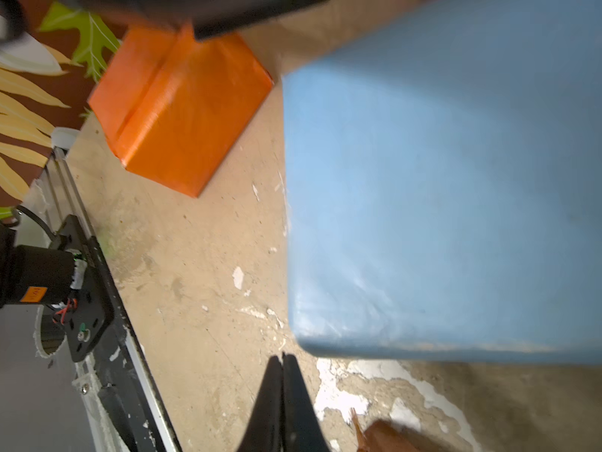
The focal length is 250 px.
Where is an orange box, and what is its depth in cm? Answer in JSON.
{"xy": [178, 117], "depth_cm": 20.4}
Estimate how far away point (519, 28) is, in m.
0.084
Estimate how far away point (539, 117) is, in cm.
7.7
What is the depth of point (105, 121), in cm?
22.8
